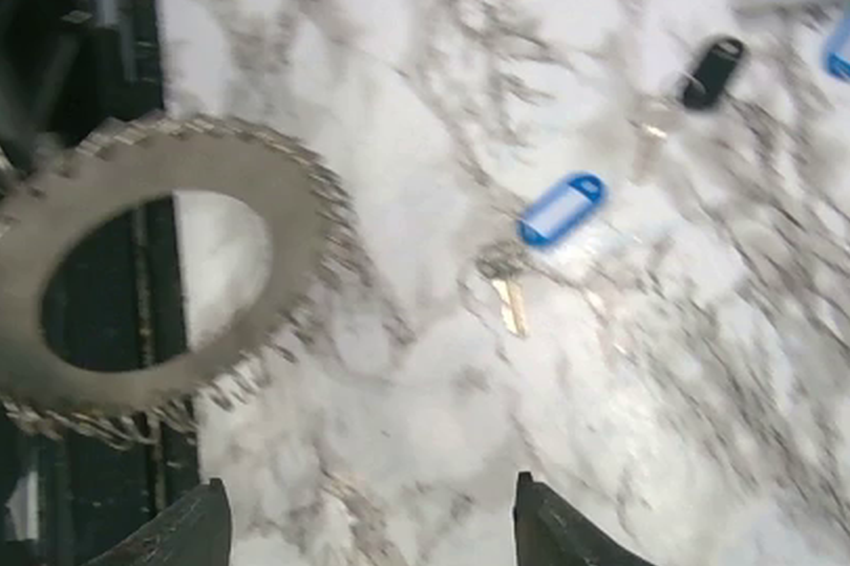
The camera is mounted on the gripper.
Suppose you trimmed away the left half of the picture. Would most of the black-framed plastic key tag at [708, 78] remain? yes
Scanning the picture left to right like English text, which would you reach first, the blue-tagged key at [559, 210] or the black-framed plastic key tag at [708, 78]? the blue-tagged key
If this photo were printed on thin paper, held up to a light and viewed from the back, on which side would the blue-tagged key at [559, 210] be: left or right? left
